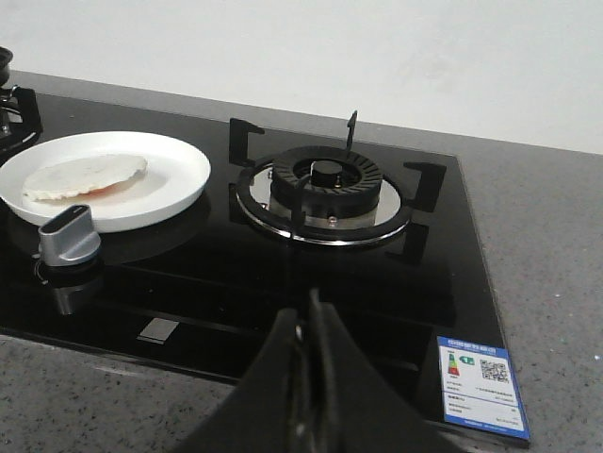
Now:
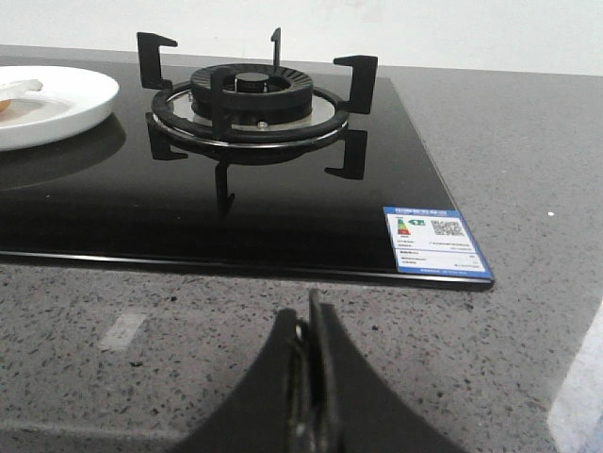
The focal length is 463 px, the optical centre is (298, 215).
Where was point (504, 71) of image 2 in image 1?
[575, 151]
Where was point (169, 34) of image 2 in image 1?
[252, 88]
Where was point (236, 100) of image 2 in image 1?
[311, 197]
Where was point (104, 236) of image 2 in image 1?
[195, 342]
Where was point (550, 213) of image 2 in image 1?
[596, 357]
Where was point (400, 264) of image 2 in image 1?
[447, 412]
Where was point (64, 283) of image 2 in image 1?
[163, 387]
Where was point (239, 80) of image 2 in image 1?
[315, 171]
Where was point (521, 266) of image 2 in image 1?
[558, 421]
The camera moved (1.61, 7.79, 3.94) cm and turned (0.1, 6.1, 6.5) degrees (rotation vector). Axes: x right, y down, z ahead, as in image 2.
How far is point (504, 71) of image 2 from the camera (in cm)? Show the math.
Match in image 1: (575, 151)
Lens distortion: small
Without the rotation = (575, 151) rotated by (-0.1, -6.1, -6.5) degrees = (504, 129)
Shift in y = 129 - 71 = 58 px
Pixels from centre = 129 - 215 = -86 px
Depth = (focal length * move down - pixels from centre * move ahead) / shift = (463 * 7.79 - (-86) * 3.94) / 58 = (3606.77 - (-338.84)) / 58 = 3945.61 / 58 = 68.0 cm
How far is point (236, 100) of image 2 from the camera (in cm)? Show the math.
Match in image 1: (311, 197)
Lens distortion: small
Without the rotation = (311, 197) rotated by (-0.1, -6.1, -6.5) degrees = (260, 199)
Shift in y = 199 - 100 = 99 px
Pixels from centre = 199 - 215 = -16 px
Depth = (focal length * move down - pixels from centre * move ahead) / shift = (463 * 7.79 - (-16) * 3.94) / 99 = (3606.77 - (-63.04)) / 99 = 3669.81 / 99 = 37.1 cm
